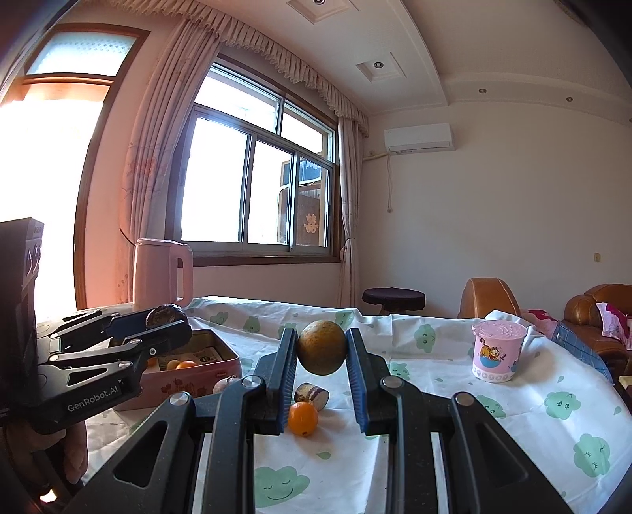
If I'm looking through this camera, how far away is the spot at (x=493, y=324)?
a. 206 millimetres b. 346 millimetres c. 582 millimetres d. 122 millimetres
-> b. 346 millimetres
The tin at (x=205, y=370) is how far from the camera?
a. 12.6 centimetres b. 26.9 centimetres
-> b. 26.9 centimetres
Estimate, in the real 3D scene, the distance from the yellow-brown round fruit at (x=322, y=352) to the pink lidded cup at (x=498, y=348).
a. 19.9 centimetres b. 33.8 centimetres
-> b. 33.8 centimetres
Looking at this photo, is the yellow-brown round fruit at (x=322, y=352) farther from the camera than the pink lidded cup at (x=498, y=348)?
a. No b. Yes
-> a. No
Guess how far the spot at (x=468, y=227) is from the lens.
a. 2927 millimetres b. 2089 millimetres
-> b. 2089 millimetres
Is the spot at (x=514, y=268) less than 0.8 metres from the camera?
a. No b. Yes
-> a. No
